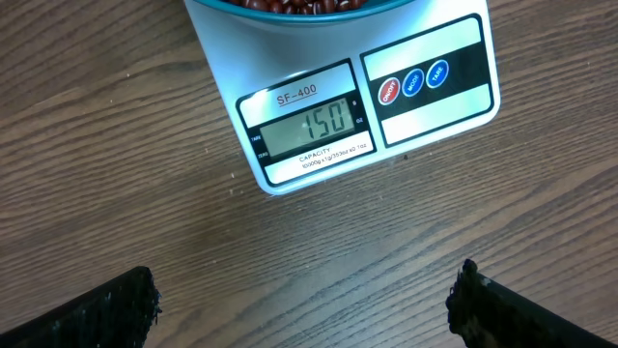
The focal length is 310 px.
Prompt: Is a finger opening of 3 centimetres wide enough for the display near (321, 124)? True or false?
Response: True.

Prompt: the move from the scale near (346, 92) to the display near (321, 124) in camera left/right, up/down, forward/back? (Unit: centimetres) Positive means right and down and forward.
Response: -1.4, 1.7, 0.5

